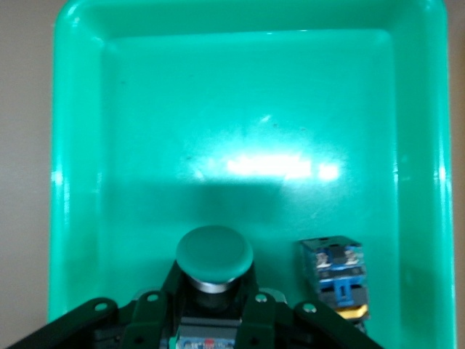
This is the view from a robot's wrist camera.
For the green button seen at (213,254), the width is 1.5 in.
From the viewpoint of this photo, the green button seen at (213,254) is 5.7 in away.
